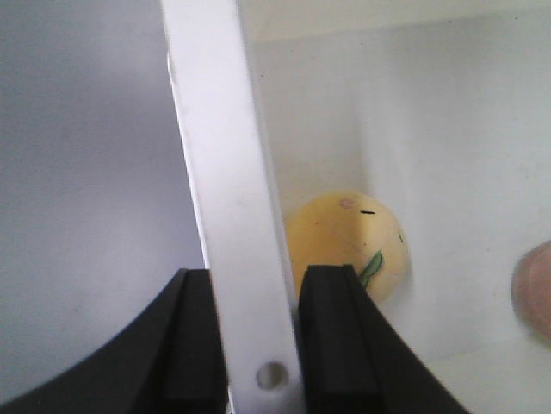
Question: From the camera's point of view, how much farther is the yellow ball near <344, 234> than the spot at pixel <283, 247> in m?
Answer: The camera's distance to the yellow ball near <344, 234> is greater than its distance to the spot at pixel <283, 247> by 0.15 m.

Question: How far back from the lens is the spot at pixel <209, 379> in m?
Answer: The estimated depth of the spot at pixel <209, 379> from the camera is 0.07 m.

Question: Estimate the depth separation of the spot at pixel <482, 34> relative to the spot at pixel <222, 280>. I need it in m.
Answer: Along the optical axis, the spot at pixel <482, 34> is offset behind the spot at pixel <222, 280> by 0.26 m.

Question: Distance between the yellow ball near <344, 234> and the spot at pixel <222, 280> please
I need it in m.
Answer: Taking depth into account, the yellow ball near <344, 234> and the spot at pixel <222, 280> are 0.16 m apart.

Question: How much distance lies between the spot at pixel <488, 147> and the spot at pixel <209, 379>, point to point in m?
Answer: The Euclidean distance from the spot at pixel <488, 147> to the spot at pixel <209, 379> measures 0.32 m.

